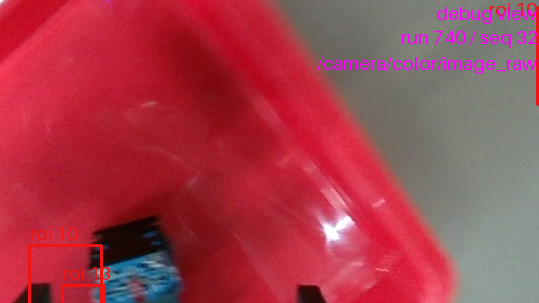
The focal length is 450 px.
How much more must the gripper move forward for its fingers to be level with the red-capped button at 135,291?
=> 33mm.
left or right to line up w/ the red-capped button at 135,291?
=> Left.
